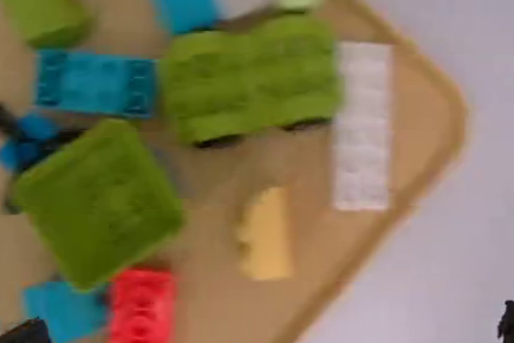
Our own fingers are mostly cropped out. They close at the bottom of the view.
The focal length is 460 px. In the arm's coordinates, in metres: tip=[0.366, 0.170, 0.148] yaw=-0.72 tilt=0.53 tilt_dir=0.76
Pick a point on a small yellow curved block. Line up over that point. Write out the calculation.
Small yellow curved block: at (267, 235)
Spot straight below the gripper: (262, 257)
Gap right in the image ~ 0.002 m
Gap up in the image ~ 0.011 m
Image right, in the arm's axes = (cos(yaw), sin(yaw)) = (cos(-0.72), sin(-0.72)) = (0.752, -0.659)
Image up, in the arm's axes = (-sin(yaw), cos(yaw)) = (0.659, 0.752)
Move = gap right * image right + gap up * image up = 0.002 * (0.752, -0.659) + 0.011 * (0.659, 0.752) = (0.009, 0.007) m
Target = tip + move = (0.366, 0.170) + (0.009, 0.007) = (0.375, 0.177) m
Length of the move = sqrt(0.009**2 + 0.007**2) = 0.011 m
Lined up to begin with (within 0.02 m)? 0.011 < 0.02, so yes
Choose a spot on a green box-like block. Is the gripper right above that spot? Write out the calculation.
Green box-like block: at (101, 204)
Spot straight below the gripper: (262, 257)
Gap right in the image ~ -0.084 m
Gap up in the image ~ 0.027 m
Image right, in the arm's axes = (cos(yaw), sin(yaw)) = (cos(-0.72), sin(-0.72)) = (0.752, -0.659)
Image up, in the arm's axes = (-sin(yaw), cos(yaw)) = (0.659, 0.752)
Move = gap right * image right + gap up * image up = -0.084 * (0.752, -0.659) + 0.027 * (0.659, 0.752) = (-0.045, 0.076) m
Target = tip + move = (0.366, 0.170) + (-0.045, 0.076) = (0.321, 0.246) m
Length of the move = sqrt((-0.045)**2 + 0.076**2) = 0.088 m
Lined up (within 0.02 m)? 0.088 >= 0.02, so no
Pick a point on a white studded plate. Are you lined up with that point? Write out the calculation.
White studded plate: at (362, 128)
Spot straight below the gripper: (262, 257)
Gap right in the image ~ 0.058 m
Gap up in the image ~ 0.071 m
Image right, in the arm's axes = (cos(yaw), sin(yaw)) = (cos(-0.72), sin(-0.72)) = (0.752, -0.659)
Image up, in the arm's axes = (-sin(yaw), cos(yaw)) = (0.659, 0.752)
Move = gap right * image right + gap up * image up = 0.058 * (0.752, -0.659) + 0.071 * (0.659, 0.752) = (0.090, 0.015) m
Target = tip + move = (0.366, 0.170) + (0.090, 0.015) = (0.456, 0.185) m
Length of the move = sqrt(0.090**2 + 0.015**2) = 0.091 m
Lined up (within 0.02 m)? 0.091 >= 0.02, so no
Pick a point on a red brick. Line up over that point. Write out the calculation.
Red brick: at (140, 325)
Spot straight below the gripper: (262, 257)
Gap right in the image ~ -0.068 m
Gap up in the image ~ -0.039 m
Image right, in the arm's axes = (cos(yaw), sin(yaw)) = (cos(-0.72), sin(-0.72)) = (0.752, -0.659)
Image up, in the arm's axes = (-sin(yaw), cos(yaw)) = (0.659, 0.752)
Move = gap right * image right + gap up * image up = -0.068 * (0.752, -0.659) + (-0.039) * (0.659, 0.752) = (-0.077, 0.015) m
Target = tip + move = (0.366, 0.170) + (-0.077, 0.015) = (0.289, 0.185) m
Length of the move = sqrt((-0.077)**2 + 0.015**2) = 0.078 m
Lined up to begin with (within 0.02 m)? 0.078 >= 0.02, so no
